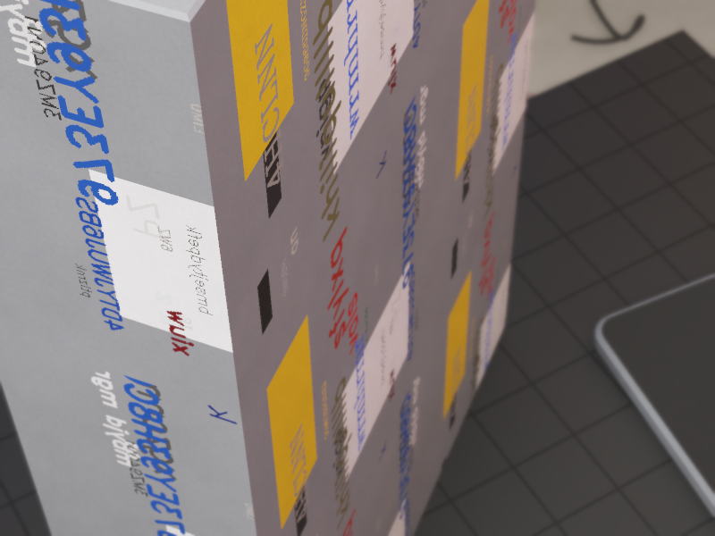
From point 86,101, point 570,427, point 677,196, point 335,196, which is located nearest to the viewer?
point 86,101

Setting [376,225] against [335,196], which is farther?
[376,225]

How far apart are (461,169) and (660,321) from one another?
17.8cm

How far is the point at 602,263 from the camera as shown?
0.618 m

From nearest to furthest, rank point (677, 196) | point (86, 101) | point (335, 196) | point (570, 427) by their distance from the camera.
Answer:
point (86, 101) < point (335, 196) < point (570, 427) < point (677, 196)

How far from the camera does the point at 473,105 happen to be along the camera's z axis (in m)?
0.430

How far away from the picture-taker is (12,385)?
0.338 m

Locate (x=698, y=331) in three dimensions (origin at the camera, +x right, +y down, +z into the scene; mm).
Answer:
(130, 24, 584)

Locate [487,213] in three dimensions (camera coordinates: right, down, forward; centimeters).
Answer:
(4.2, -1.7, 49.6)

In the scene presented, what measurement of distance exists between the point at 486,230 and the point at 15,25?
0.277 metres

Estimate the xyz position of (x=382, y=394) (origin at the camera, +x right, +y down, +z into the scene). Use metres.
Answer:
(0.007, 0.035, 0.426)

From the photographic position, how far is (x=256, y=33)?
25.5 centimetres

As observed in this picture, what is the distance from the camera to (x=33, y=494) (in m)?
0.553

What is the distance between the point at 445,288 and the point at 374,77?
0.486 ft

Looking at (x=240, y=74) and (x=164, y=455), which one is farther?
(x=164, y=455)

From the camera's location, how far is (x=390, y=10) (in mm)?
325

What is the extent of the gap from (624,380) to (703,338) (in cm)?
3.6

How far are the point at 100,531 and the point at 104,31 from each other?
17.4 cm

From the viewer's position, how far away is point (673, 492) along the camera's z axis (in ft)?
1.803

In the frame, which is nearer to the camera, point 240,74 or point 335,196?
point 240,74

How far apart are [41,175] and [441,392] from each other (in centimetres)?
25.8

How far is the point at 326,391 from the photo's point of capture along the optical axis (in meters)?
0.367

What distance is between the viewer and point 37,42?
0.246 m
